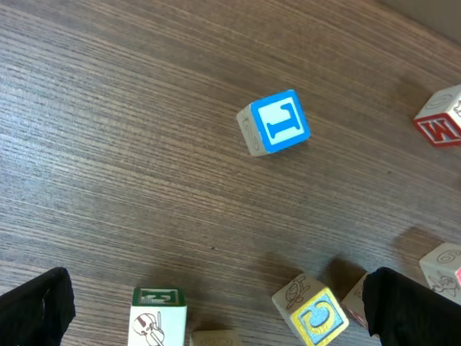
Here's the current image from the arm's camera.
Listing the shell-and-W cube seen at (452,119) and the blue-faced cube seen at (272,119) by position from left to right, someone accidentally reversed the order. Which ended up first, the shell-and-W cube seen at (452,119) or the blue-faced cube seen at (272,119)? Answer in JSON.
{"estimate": "the shell-and-W cube"}
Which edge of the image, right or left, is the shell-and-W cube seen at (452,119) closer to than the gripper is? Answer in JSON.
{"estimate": "right"}
